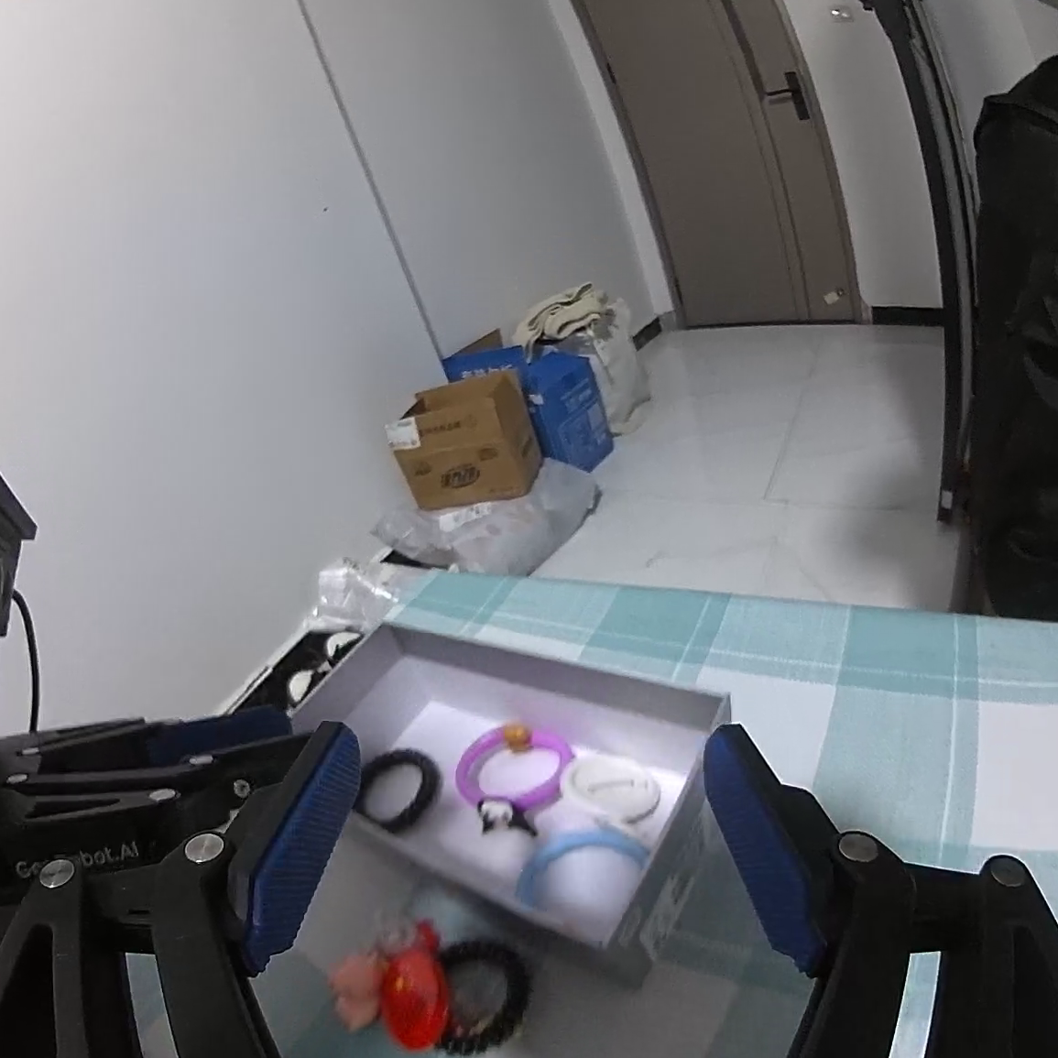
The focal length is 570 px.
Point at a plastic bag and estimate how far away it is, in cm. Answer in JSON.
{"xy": [511, 537], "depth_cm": 109.0}
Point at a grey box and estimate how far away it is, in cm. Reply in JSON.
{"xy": [419, 690], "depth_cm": 30.8}
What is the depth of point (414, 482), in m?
1.186
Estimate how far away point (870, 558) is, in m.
0.873
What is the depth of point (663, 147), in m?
1.779
